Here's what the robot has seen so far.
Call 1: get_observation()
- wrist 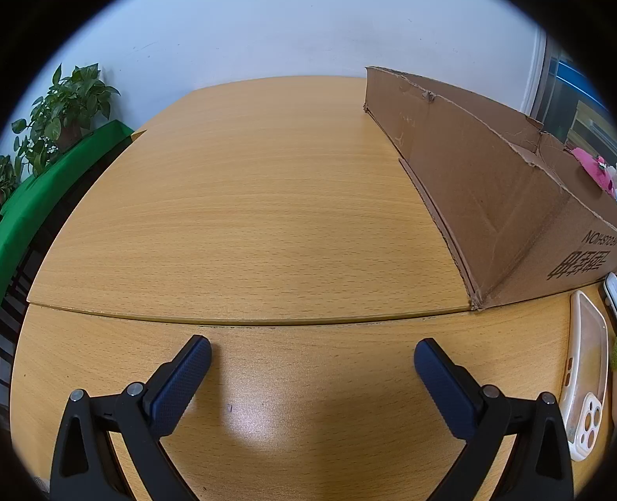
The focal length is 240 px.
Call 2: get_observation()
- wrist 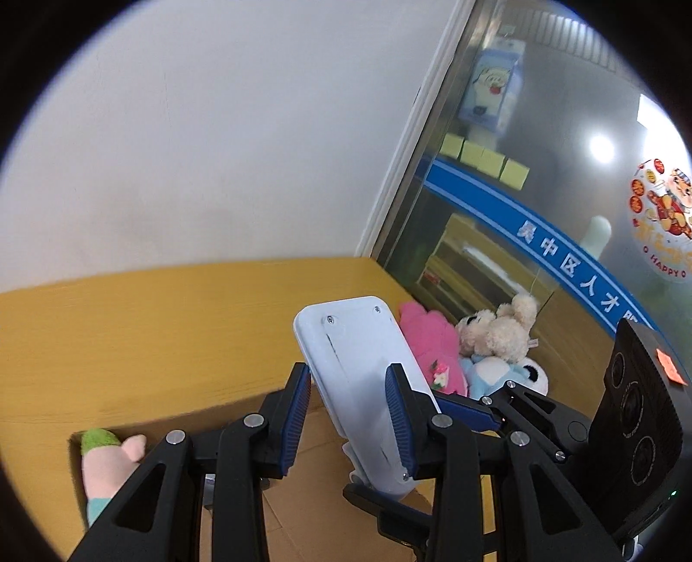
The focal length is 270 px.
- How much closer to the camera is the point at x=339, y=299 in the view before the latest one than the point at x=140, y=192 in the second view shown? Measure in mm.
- 314 mm
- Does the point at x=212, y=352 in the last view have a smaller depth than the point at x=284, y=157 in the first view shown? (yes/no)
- No
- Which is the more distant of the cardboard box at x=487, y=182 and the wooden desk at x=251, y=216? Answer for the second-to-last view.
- The wooden desk
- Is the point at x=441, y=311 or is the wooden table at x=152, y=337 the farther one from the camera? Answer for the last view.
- The point at x=441, y=311
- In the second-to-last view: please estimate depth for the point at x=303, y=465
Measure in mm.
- About 71 mm
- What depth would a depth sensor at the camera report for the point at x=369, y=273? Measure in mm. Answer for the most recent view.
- About 901 mm
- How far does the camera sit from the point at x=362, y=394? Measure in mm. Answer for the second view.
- About 126 mm
